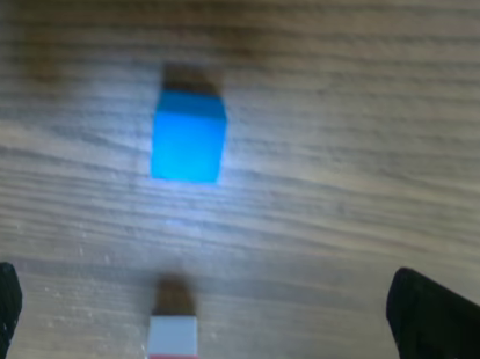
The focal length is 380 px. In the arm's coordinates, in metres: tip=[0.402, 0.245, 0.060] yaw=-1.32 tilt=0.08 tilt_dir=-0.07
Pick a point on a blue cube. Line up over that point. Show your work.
Blue cube: pixel (188, 137)
Where the gripper would land: (200, 165)
Error right in the image ≈ -0.006 m
Error up in the image ≈ 0.022 m
Image right, in the arm's axes = (cos(yaw), sin(yaw)) = (cos(-1.32), sin(-1.32)) = (0.248, -0.969)
Image up, in the arm's axes = (-sin(yaw), cos(yaw)) = (0.969, 0.248)
Move = error right × image right + error up × image up = -0.006 × (0.248, -0.969) + 0.022 × (0.969, 0.248) = (0.020, 0.011) m
Target = tip + move = (0.402, 0.245) + (0.020, 0.011) = (0.422, 0.256) m
Length of the move = √(0.020² + 0.011²) = 0.023 m
Lined up to begin with (within 0.02 m)? 0.023 ≥ 0.02, so no
